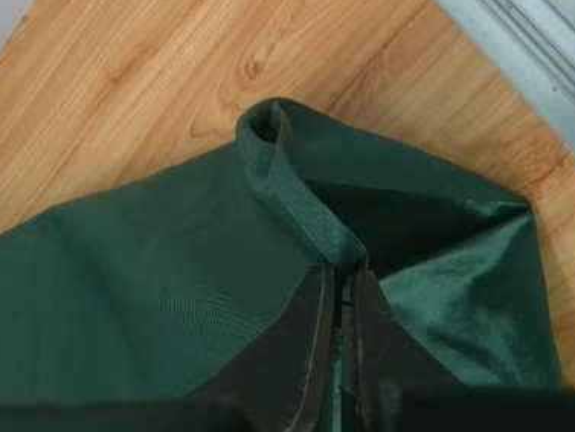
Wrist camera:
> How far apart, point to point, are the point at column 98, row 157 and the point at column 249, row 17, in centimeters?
12.3 cm
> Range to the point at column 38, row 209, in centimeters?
40.7 cm
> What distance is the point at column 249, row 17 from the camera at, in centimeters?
32.8 cm
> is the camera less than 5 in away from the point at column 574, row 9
No
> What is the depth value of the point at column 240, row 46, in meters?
0.330 m
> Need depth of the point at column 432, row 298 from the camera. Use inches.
10.3 in
